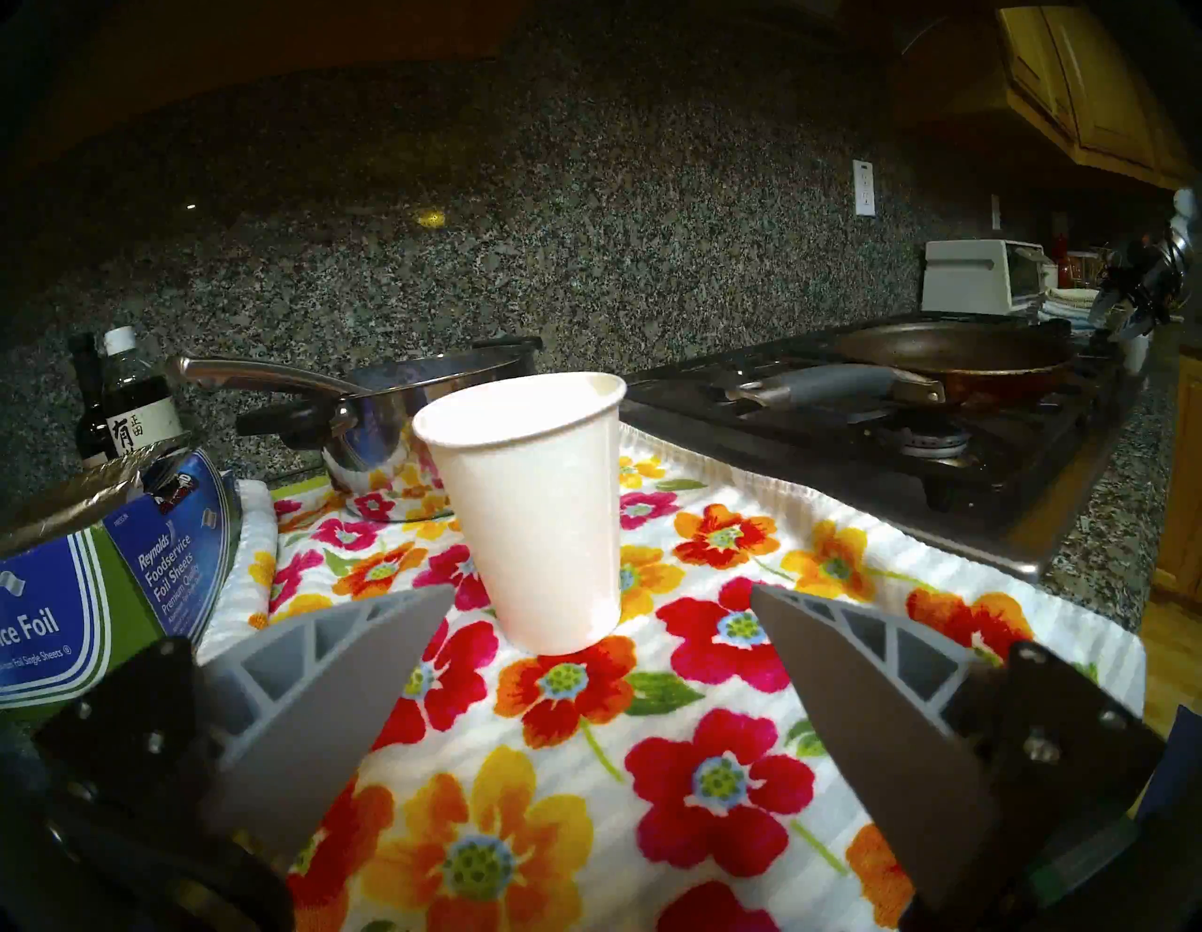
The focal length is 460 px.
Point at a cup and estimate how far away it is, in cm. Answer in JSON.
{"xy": [523, 451], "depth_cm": 14.8}
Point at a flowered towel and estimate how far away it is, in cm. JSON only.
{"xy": [640, 781], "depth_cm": 13.1}
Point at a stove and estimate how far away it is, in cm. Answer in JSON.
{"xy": [991, 486], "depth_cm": 22.2}
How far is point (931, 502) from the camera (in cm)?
24.8
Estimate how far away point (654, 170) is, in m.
0.633
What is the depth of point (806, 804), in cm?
11.4
